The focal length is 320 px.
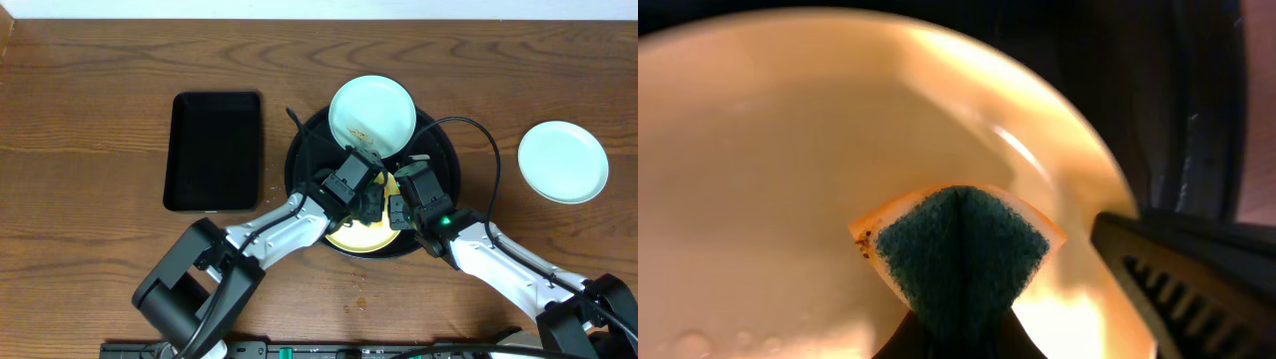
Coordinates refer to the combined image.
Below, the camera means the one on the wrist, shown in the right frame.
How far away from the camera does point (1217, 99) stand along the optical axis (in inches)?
7.10

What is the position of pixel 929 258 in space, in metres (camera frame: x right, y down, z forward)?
(-0.006, 0.016, 0.068)

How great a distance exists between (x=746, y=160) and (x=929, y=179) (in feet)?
0.18

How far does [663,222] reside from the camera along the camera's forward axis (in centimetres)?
8.4

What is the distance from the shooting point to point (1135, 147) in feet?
0.52

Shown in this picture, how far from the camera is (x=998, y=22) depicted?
0.12 metres

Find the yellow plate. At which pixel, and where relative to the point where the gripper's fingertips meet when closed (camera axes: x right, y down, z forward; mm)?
(769, 179), offset (-55, -34, 0)

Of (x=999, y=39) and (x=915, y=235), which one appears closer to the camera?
(x=915, y=235)

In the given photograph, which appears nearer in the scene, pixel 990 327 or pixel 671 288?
pixel 990 327

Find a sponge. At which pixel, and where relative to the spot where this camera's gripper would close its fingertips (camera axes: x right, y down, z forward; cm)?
(959,251), offset (0.1, -1.8, -2.5)

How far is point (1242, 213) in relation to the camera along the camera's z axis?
0.20m

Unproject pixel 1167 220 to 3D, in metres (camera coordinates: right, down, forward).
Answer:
(0.057, 0.011, 0.089)

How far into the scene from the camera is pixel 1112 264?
0.347 feet

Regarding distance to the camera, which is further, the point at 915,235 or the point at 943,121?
the point at 943,121

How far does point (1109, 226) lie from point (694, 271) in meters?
0.12

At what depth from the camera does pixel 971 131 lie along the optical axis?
0.11 metres

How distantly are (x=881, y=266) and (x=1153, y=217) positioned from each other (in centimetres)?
7.6

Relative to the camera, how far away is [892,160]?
10.9 centimetres
